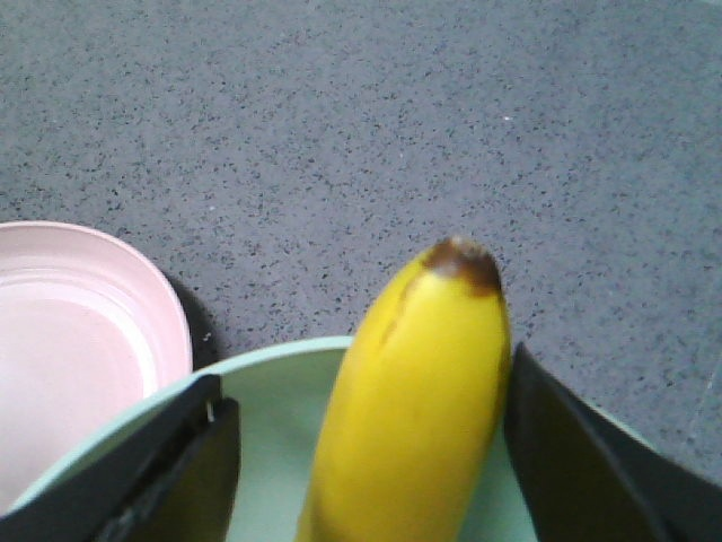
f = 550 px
What's the spatial distance between pixel (310, 80) and pixel (222, 110) (centimetres)? Answer in JSON.
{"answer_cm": 6.5}
distance camera pixel (514, 521)
Use centimetres. Answer in JSON.
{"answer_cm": 16.7}
Of pixel (310, 80) and pixel (217, 340), which sits deeper in the scene? Answer in JSON.
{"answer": "pixel (310, 80)"}
What's the depth of pixel (222, 110) in this frame (centimetres)? Answer in JSON.
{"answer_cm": 37.3}
Camera-to-pixel (533, 516) range (centimetres)? Answer in JSON.
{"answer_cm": 10.2}
what depth is pixel (600, 316) at
Use centimetres. Answer in JSON.
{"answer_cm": 26.8}
Could you estimate how far pixel (478, 326) is from the camera (centimetres)? Answer in JSON.
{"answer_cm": 10.9}
